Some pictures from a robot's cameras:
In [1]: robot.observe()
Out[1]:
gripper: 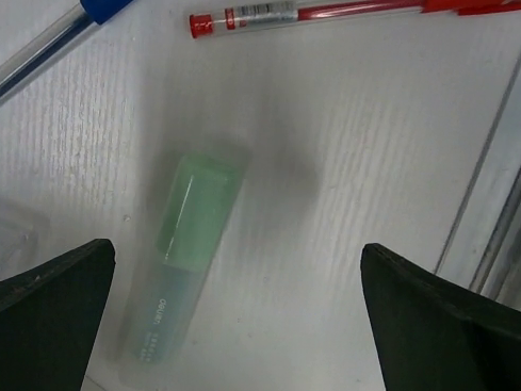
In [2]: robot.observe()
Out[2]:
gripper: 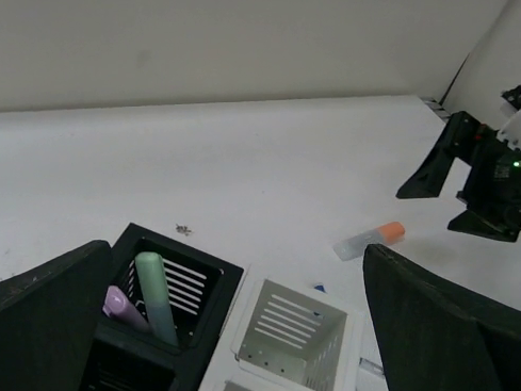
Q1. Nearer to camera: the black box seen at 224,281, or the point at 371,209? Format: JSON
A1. {"answer": "black box seen at 224,281"}

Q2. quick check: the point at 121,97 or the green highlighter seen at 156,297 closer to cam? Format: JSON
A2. {"answer": "green highlighter seen at 156,297"}

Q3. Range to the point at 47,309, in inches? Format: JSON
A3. {"answer_in": 4.0}

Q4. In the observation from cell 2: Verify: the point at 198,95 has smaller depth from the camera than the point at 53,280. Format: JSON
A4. {"answer": false}

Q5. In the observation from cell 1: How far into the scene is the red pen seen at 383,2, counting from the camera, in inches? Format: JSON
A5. {"answer_in": 5.8}

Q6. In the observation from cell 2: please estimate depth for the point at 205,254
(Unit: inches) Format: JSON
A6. {"answer_in": 13.8}

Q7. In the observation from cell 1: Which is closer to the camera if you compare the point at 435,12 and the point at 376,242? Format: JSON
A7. {"answer": "point at 435,12"}

